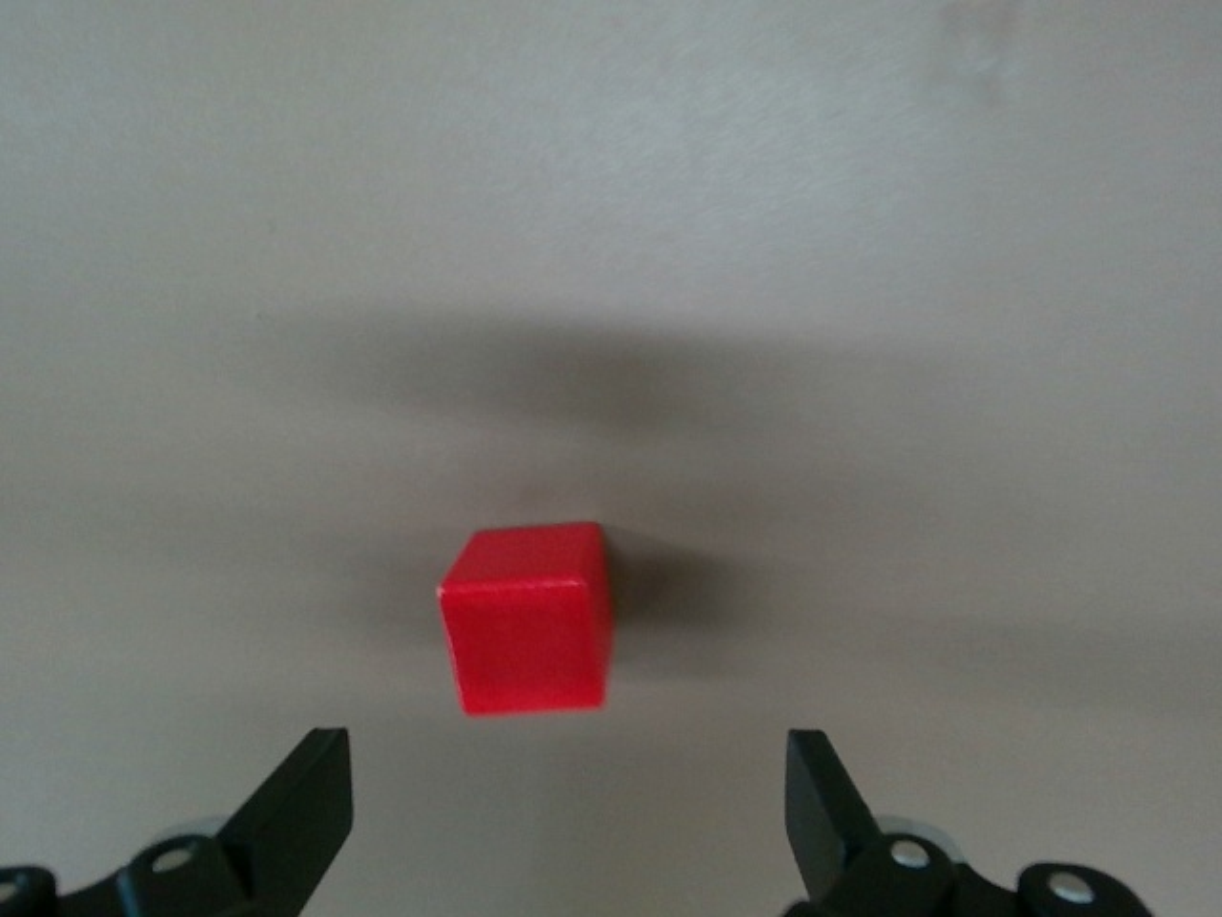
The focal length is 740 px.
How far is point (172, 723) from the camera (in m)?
0.315
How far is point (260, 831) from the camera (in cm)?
11.4
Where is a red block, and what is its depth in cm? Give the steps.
Pixel: (526, 618)
Edges: (519, 528), (534, 713)
Span in the image = √((534 - 519)² + (713 - 528)²) = 186 px
Physical span ≈ 6.4 cm
Distance from the camera = focal length · physical span / span in the image = 740 · 6.4 / 186 = 25.5 cm
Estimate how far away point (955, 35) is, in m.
0.221
